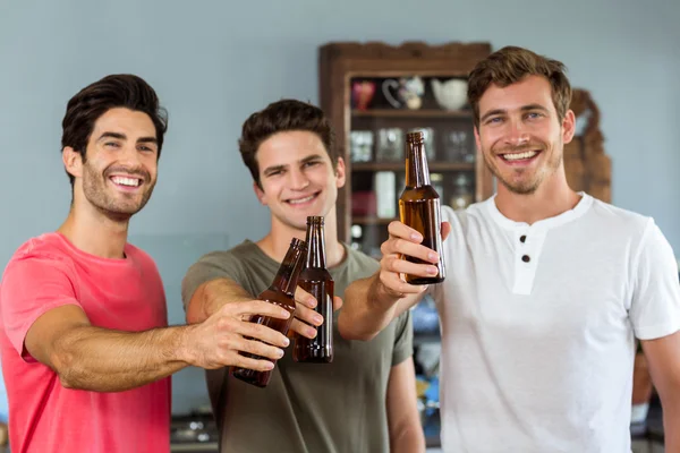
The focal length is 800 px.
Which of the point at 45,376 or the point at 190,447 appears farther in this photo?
the point at 190,447

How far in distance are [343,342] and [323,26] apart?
2040mm

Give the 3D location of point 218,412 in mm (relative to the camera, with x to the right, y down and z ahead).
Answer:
(-255, 390, 1676)

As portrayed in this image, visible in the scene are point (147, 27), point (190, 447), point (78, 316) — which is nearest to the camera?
point (78, 316)

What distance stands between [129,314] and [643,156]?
2.76m

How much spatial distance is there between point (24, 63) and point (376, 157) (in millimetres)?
1454

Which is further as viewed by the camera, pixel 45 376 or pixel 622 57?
pixel 622 57

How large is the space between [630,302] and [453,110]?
6.46 ft

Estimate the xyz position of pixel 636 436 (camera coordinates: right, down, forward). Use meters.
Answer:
(1.04, 0.74, 2.81)

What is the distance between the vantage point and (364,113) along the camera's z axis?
330 cm

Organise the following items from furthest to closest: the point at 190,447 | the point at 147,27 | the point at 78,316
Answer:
the point at 147,27 > the point at 190,447 > the point at 78,316

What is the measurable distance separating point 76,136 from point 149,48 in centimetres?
172

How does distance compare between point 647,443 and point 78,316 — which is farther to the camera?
point 647,443

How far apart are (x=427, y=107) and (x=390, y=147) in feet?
0.77

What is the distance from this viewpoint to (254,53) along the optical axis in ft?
11.0

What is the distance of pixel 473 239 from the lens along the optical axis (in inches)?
62.9

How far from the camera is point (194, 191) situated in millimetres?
3287

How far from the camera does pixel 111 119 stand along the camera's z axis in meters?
1.64

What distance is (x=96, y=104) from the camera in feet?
5.38

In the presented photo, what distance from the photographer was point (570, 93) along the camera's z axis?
1689mm

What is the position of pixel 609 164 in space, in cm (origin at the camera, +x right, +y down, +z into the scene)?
(120, -27, 356)

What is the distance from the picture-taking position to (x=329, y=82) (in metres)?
3.28

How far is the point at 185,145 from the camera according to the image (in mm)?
3293
